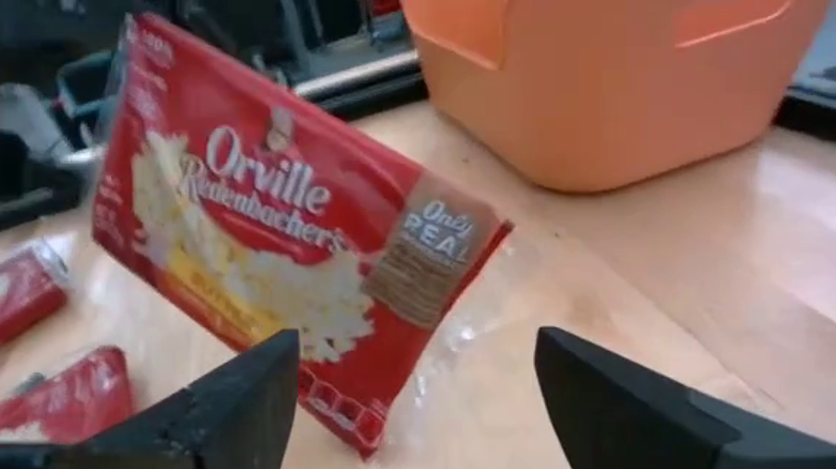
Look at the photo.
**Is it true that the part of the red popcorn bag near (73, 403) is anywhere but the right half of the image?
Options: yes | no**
yes

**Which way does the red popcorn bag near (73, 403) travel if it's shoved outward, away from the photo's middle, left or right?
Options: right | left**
left

